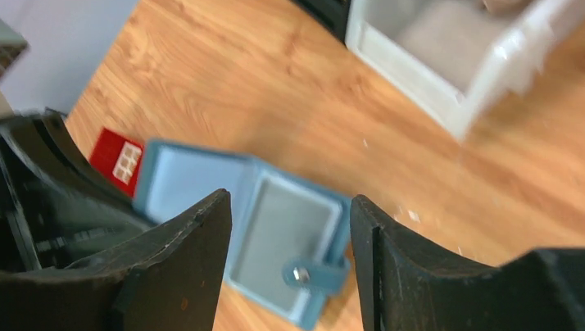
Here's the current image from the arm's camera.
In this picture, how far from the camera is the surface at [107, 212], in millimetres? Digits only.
231
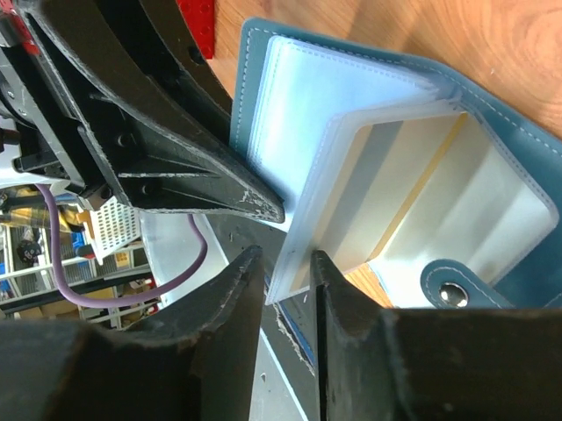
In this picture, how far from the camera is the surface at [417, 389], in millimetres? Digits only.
30
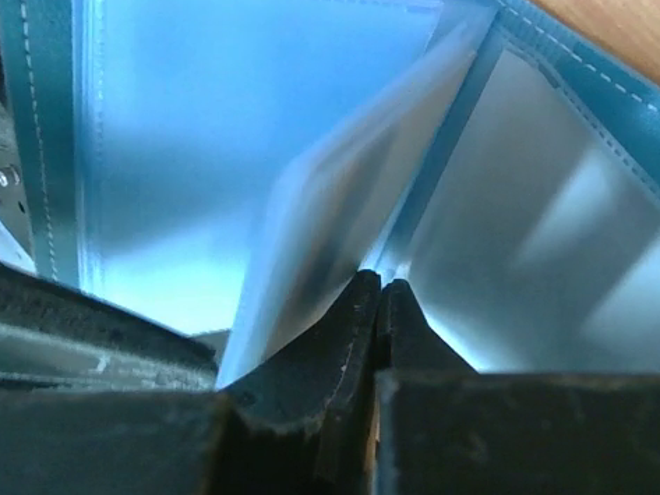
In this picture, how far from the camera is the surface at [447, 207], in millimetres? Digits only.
132
